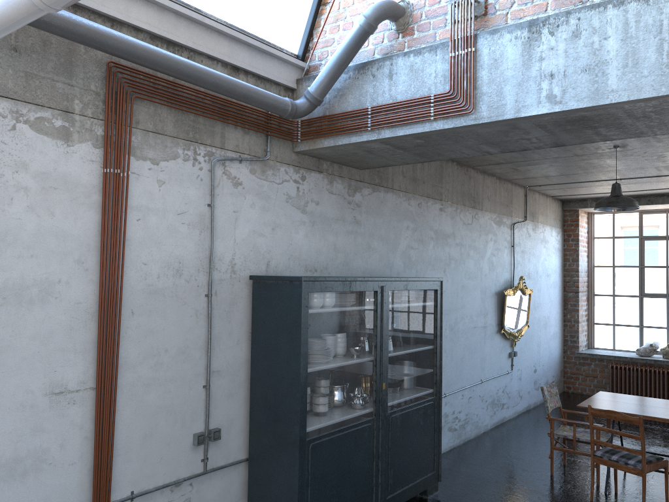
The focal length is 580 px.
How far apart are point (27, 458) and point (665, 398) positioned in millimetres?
10618

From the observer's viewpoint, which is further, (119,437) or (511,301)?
(511,301)

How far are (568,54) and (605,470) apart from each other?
5.33m

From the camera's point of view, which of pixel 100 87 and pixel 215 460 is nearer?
pixel 100 87

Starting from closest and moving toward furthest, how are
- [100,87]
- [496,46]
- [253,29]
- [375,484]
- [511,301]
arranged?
1. [100,87]
2. [496,46]
3. [253,29]
4. [375,484]
5. [511,301]

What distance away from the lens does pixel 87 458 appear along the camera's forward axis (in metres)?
3.70

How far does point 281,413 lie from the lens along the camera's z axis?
14.9 ft

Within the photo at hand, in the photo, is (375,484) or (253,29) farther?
(375,484)

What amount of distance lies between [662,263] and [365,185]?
8.15 metres

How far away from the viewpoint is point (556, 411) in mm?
10020

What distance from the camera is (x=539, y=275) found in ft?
35.0

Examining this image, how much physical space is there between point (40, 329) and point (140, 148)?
53.9 inches

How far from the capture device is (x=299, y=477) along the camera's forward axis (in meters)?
4.41

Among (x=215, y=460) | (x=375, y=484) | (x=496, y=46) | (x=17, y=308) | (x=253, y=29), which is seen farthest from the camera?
(x=375, y=484)

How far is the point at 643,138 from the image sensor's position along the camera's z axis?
6.50 m

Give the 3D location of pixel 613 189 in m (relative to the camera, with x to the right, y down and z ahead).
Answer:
(3.32, -0.73, 6.89)

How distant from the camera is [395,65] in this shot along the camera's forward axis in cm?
465

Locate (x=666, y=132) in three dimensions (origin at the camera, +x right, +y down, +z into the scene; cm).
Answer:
(249, -89, 436)

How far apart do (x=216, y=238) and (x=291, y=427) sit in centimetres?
158

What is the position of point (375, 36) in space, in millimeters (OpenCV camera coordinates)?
(346, -1812, 4907)

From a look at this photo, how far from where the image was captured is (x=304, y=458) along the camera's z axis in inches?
176

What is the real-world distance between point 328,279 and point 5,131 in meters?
2.49

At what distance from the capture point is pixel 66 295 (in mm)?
3601
